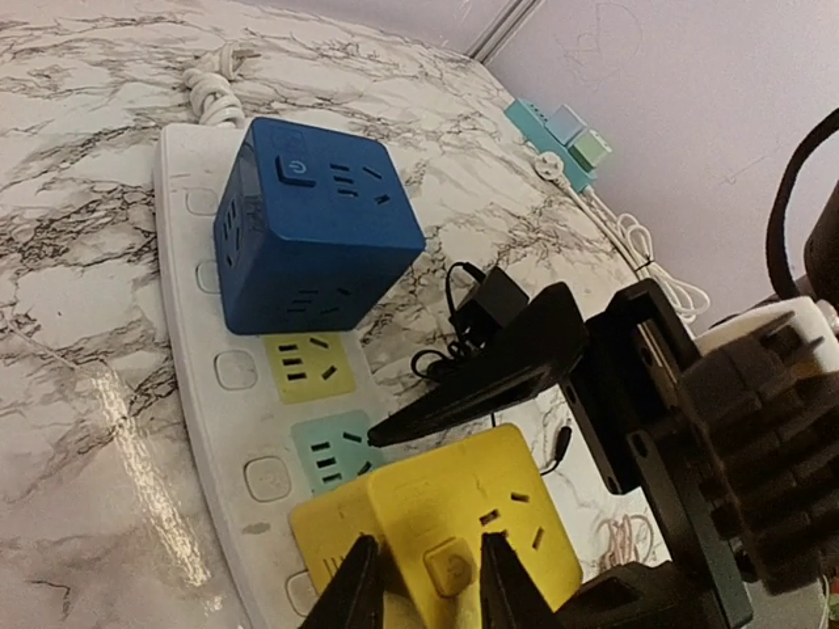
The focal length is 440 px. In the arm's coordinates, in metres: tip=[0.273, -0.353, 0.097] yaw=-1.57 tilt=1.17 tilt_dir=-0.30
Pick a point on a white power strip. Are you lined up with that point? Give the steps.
White power strip: at (252, 475)
Where the gripper would land, going straight down: (427, 554)
Gap right in the picture ≈ -0.032 m
Gap up in the picture ≈ 0.028 m
Picture right, in the arm's axes = (cos(yaw), sin(yaw)) = (cos(-1.57), sin(-1.57)) = (0.001, -1.000)
Picture up, in the arm's axes = (-sin(yaw), cos(yaw)) = (1.000, 0.001)
Move = gap right × picture right + gap up × picture up = -0.032 × (0.001, -1.000) + 0.028 × (1.000, 0.001) = (0.028, 0.032) m
New position = tip + move = (0.273, -0.353) + (0.028, 0.032) = (0.301, -0.321) m
Distance to move = √(0.028² + 0.032²) = 0.043 m
Lined up (within 0.02 m)? 0.043 ≥ 0.02, so no
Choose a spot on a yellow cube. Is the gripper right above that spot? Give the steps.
Yellow cube: at (429, 505)
Where the gripper would land, going straight down: (427, 554)
Gap right in the picture ≈ 0.001 m
Gap up in the picture ≈ 0.013 m
Picture right, in the arm's axes = (cos(yaw), sin(yaw)) = (cos(-1.57), sin(-1.57)) = (0.001, -1.000)
Picture up, in the arm's axes = (-sin(yaw), cos(yaw)) = (1.000, 0.001)
Move = gap right × picture right + gap up × picture up = 0.001 × (0.001, -1.000) + 0.013 × (1.000, 0.001) = (0.013, -0.001) m
New position = tip + move = (0.273, -0.353) + (0.013, -0.001) = (0.286, -0.354) m
Distance to move = √(0.013² + (-0.001)²) = 0.013 m
Lined up (within 0.02 m)? 0.013 < 0.02, so yes
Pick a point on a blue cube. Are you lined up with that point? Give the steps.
Blue cube: at (316, 228)
Where the gripper would land, going straight down: (427, 554)
Gap right in the picture ≈ -0.039 m
Gap up in the picture ≈ 0.088 m
Picture right, in the arm's axes = (cos(yaw), sin(yaw)) = (cos(-1.57), sin(-1.57)) = (0.001, -1.000)
Picture up, in the arm's axes = (-sin(yaw), cos(yaw)) = (1.000, 0.001)
Move = gap right × picture right + gap up × picture up = -0.039 × (0.001, -1.000) + 0.088 × (1.000, 0.001) = (0.088, 0.039) m
New position = tip + move = (0.273, -0.353) + (0.088, 0.039) = (0.361, -0.314) m
Distance to move = √(0.088² + 0.039²) = 0.096 m
Lined up (within 0.02 m)? 0.096 ≥ 0.02, so no
